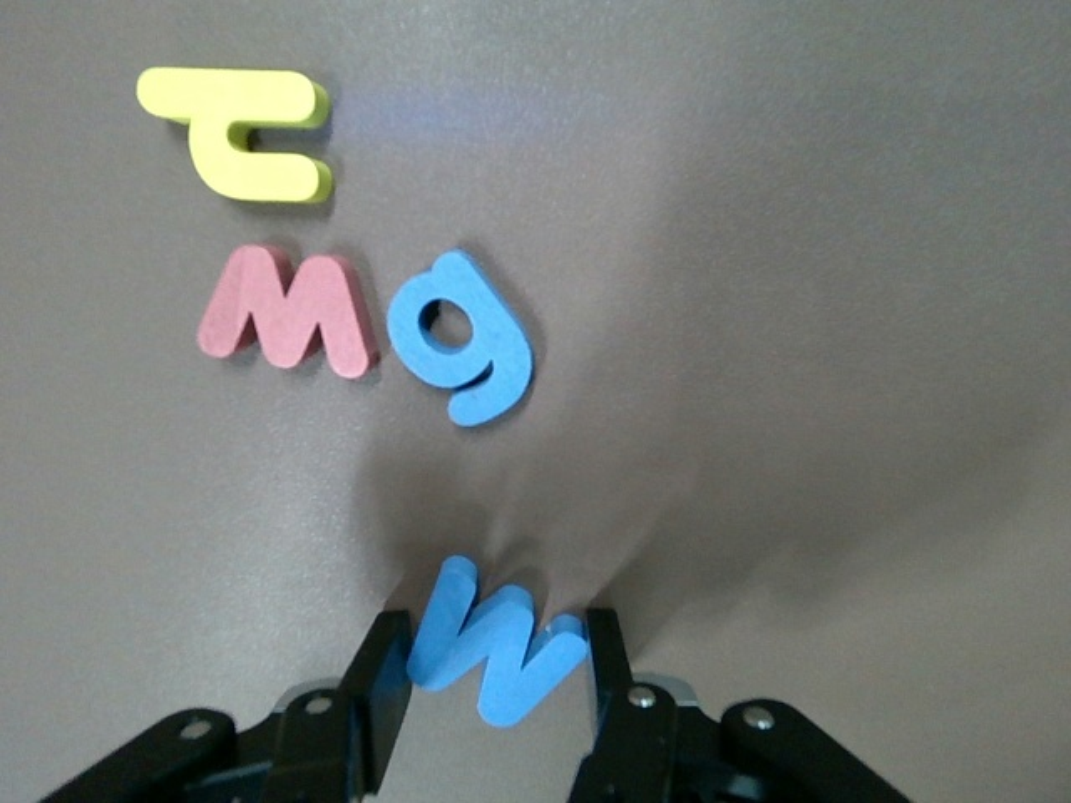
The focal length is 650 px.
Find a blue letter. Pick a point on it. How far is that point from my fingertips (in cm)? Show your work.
Where the fingertips would meet: pixel (496, 640), depth ≈ 16.4 cm
Blue letter: pixel (489, 368), depth ≈ 13.5 cm
Ahead = object depth - fingertip depth = 13.5 - 16.4 = -2.9 cm
Right of the fingertips ≈ 0.0 cm
Down from the fingertips ≈ -6.7 cm
Straight-line distance = √(ahead² + right² + down²) = √((-2.9)² + 0.0² + (-6.7)²) = 7.3 cm
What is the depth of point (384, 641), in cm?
14.1
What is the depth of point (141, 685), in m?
0.159
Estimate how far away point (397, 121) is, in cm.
12.8
